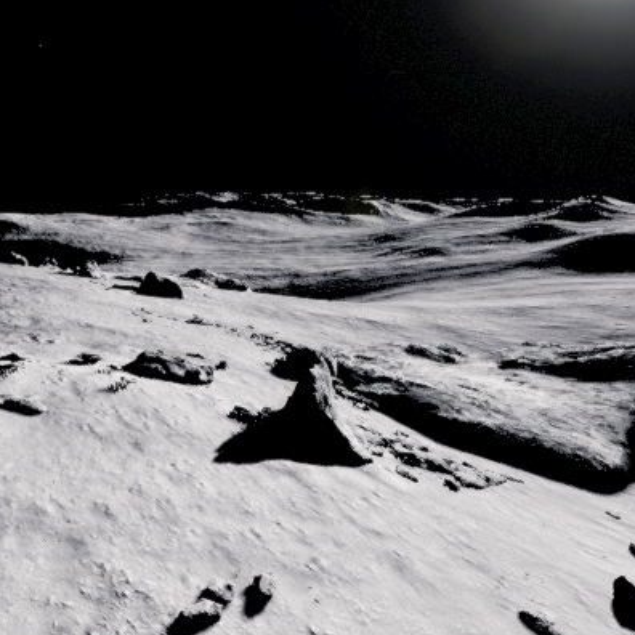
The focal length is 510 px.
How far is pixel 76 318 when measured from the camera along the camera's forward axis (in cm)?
3522

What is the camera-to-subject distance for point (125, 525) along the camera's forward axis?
33.7 ft

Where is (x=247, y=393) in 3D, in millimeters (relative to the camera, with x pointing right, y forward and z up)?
(-3053, 22200, -3285)

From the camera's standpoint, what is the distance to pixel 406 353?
44.4 meters

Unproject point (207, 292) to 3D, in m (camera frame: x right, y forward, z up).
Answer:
(-16.19, 74.25, 3.61)

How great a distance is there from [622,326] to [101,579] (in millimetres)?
72132

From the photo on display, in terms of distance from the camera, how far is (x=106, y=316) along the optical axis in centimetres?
3795

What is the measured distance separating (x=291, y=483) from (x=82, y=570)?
19.8 ft

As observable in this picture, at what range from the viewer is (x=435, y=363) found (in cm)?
4320

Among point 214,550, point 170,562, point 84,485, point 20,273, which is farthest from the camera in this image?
point 20,273

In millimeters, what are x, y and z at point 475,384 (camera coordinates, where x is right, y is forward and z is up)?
(9755, 32679, -4130)

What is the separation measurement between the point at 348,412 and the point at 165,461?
1340 centimetres

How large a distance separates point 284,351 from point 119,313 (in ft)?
44.5

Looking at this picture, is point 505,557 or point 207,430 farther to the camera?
point 207,430

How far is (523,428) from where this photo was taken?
26.8m

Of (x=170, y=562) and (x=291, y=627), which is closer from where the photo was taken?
(x=291, y=627)

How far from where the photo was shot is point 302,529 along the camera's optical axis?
1191 centimetres

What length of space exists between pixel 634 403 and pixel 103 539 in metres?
32.2

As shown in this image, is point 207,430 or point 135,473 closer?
point 135,473

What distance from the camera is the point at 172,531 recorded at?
10535 mm

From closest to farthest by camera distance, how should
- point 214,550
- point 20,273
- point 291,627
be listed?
point 291,627 → point 214,550 → point 20,273

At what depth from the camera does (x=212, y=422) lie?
647 inches

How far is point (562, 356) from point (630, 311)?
4145 centimetres
